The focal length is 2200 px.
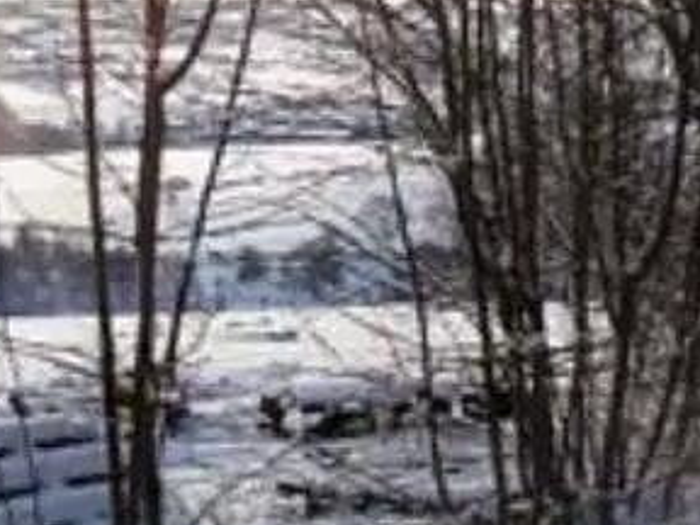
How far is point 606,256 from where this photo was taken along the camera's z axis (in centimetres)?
1338

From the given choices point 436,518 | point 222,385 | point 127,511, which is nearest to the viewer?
point 127,511

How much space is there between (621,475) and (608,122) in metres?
2.15

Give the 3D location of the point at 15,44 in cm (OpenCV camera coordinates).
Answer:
(-133, -87, 886)

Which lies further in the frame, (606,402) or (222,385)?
(606,402)

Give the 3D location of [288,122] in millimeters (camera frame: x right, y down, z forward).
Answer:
(-337, -762, 12049)

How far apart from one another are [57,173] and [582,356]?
15.0 feet

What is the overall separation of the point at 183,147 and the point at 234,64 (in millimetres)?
453

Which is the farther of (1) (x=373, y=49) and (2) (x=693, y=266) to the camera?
(2) (x=693, y=266)

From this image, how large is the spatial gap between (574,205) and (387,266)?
1240 millimetres

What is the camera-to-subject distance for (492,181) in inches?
484

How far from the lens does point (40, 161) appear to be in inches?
351

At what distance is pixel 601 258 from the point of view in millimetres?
13270

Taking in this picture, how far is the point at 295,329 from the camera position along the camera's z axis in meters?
12.7

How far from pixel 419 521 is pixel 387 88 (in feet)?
8.08

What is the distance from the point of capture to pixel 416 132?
12.1 m

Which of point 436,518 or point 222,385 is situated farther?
point 436,518

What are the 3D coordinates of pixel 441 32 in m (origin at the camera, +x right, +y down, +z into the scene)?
(0.50, -1.25, 11.97)

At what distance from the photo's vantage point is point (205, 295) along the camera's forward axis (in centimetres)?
925

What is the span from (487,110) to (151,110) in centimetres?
436

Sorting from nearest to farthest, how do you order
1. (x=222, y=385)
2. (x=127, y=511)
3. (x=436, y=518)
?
(x=127, y=511)
(x=222, y=385)
(x=436, y=518)

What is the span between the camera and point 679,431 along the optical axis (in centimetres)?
1430

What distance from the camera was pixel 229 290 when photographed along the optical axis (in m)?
9.71
